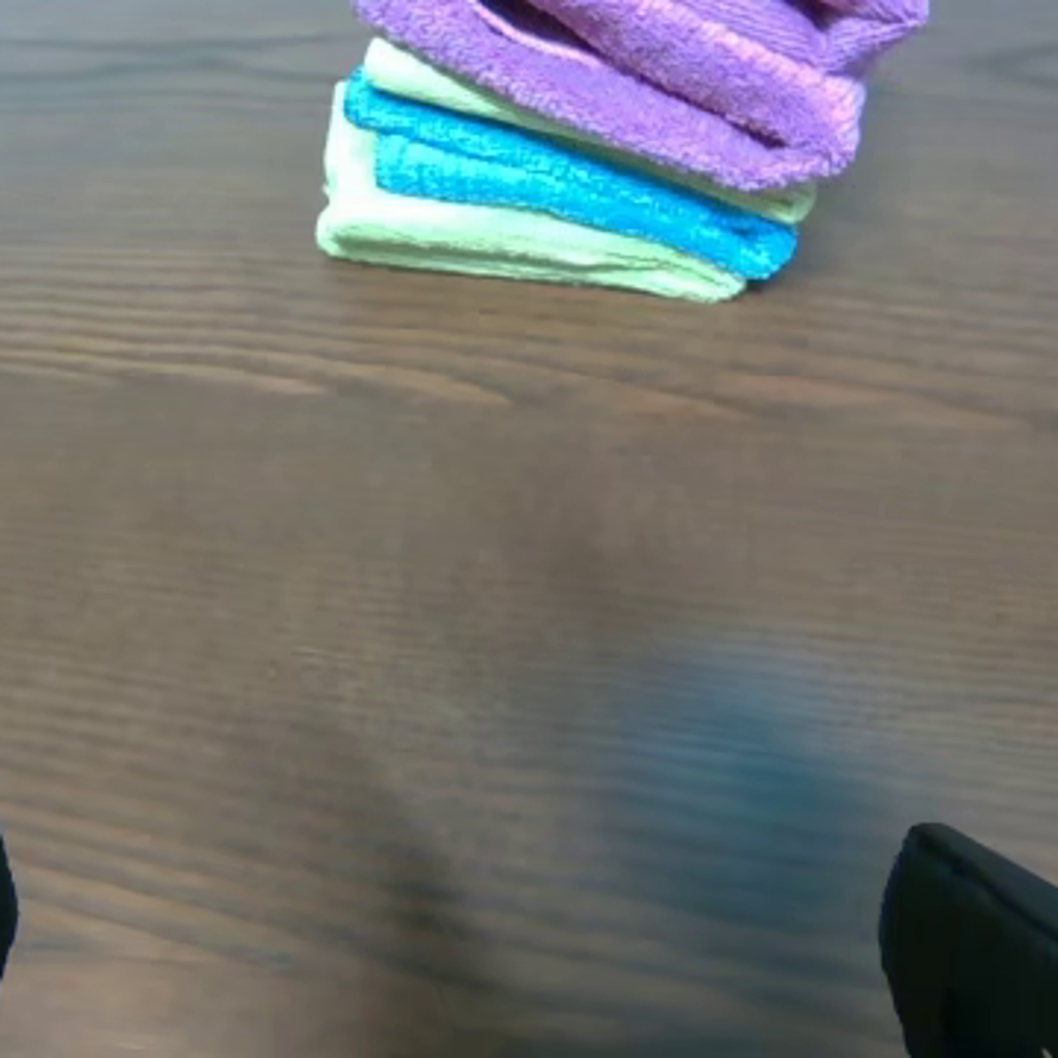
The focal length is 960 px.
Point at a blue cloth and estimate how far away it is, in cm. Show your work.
Location: (448, 157)
Endpoints: (352, 123), (772, 275)
Apparent span = sqrt((772 - 352)^2 + (275 - 123)^2) = 447 px
True span ≈ 15.3 cm
Depth = focal length * true span / apparent span = 960 * 15.3 / 447 = 32.9 cm
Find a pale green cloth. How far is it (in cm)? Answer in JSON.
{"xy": [404, 74], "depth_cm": 30.4}
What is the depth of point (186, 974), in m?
0.205
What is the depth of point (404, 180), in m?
0.328
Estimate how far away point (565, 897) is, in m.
0.210
